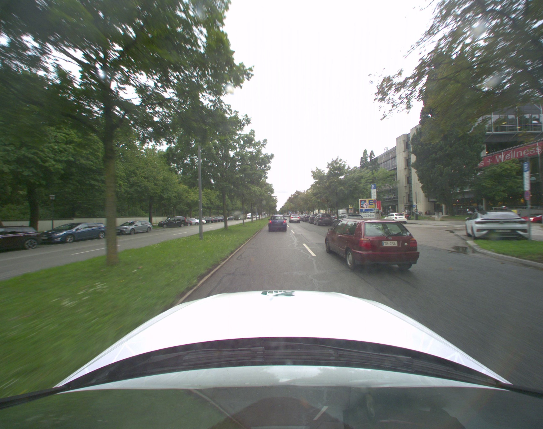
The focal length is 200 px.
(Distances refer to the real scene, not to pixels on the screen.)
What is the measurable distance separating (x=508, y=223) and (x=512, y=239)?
3.34ft

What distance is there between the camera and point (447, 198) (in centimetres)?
2967

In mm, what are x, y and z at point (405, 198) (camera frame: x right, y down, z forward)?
(32340, -3704, 50613)

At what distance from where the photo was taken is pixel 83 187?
84.9 ft

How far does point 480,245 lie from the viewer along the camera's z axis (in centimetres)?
881

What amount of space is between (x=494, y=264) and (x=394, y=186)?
5132 cm

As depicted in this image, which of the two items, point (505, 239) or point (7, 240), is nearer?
point (505, 239)

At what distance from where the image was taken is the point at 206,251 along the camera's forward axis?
7.24 m

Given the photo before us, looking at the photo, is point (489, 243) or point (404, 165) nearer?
point (489, 243)

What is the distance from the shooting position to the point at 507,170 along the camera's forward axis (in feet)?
81.1

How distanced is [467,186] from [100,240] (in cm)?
4620

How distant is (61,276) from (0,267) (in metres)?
6.13

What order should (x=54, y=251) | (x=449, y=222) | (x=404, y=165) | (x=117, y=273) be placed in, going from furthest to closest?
1. (x=404, y=165)
2. (x=449, y=222)
3. (x=54, y=251)
4. (x=117, y=273)

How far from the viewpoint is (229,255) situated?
7203 mm

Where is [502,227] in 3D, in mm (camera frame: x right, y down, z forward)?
(10741, 670, 9596)

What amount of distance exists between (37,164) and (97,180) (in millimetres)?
4779

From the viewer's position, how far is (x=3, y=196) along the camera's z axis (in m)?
23.9

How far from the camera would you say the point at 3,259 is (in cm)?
918

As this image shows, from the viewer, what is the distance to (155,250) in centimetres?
767

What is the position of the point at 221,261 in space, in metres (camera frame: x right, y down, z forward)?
(-1.65, 1.46, 6.22)

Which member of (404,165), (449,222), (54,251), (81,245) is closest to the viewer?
(54,251)

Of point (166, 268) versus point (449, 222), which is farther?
point (449, 222)

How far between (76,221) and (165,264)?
38.5m
